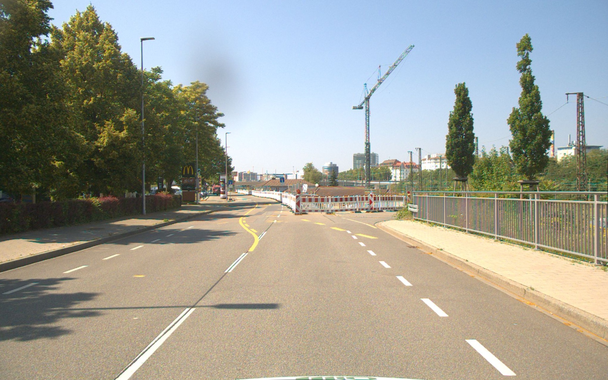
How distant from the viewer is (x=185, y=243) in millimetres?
15374

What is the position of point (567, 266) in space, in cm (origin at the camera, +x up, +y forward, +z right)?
(-137, 921, 466)

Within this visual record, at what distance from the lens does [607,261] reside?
9.55 m

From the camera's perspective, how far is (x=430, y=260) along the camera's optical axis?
11.5 meters

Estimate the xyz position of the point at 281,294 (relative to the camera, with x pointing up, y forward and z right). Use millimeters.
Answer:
(-1528, 7590, -410)

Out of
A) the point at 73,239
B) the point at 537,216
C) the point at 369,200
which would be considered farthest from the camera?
the point at 369,200

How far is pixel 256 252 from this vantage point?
13.0 metres

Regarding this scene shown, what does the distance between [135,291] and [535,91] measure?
13.9 m

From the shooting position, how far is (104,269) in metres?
10.5

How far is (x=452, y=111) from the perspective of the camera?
2420cm

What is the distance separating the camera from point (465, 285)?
839 centimetres

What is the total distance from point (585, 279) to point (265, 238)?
33.0 feet

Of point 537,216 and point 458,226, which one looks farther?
point 458,226

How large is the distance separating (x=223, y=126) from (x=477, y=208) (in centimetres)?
4930

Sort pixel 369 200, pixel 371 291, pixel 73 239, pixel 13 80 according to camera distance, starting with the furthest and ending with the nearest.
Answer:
1. pixel 369 200
2. pixel 13 80
3. pixel 73 239
4. pixel 371 291

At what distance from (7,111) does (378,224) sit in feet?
47.7

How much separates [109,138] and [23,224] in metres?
10.3

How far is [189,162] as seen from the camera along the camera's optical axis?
57.8 metres

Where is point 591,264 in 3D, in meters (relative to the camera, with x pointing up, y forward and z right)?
(-1.36, 9.44, 5.21)

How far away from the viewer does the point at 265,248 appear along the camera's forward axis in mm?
13593

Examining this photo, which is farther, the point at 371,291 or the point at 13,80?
the point at 13,80

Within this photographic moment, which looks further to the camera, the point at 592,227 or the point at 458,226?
the point at 458,226

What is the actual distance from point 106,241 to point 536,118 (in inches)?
562
